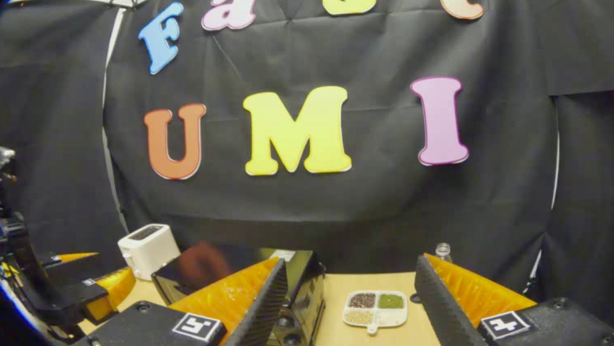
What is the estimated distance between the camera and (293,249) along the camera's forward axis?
89.8cm

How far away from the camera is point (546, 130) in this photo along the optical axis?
602 mm

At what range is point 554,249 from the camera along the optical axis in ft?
1.902

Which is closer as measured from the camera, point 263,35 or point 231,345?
point 231,345

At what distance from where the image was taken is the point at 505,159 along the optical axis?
675 millimetres

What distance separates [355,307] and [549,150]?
85.5cm

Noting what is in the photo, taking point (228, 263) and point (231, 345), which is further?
point (228, 263)

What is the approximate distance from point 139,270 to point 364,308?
76.4cm

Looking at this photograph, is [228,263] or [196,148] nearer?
[228,263]

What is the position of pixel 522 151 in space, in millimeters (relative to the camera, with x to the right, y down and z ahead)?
(705, -72, 649)

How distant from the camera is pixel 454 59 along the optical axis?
26.35 inches

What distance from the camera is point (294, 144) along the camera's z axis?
2.775ft

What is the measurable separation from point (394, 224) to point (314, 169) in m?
0.327

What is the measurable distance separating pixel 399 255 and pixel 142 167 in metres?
1.127

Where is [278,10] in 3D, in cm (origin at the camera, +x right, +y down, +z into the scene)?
(-13.0, -66.2, 77.8)

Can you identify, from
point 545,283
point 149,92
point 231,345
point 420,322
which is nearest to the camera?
point 231,345

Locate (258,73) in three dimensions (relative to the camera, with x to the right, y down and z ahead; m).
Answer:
(-0.175, -0.383, 0.833)

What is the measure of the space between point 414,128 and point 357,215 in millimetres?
362

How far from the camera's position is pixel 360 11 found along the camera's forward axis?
0.724 metres

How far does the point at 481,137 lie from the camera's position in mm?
690

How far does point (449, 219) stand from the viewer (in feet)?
2.475

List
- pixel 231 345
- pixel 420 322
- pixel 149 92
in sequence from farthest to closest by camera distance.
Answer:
pixel 149 92, pixel 420 322, pixel 231 345

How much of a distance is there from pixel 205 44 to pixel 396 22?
0.714m
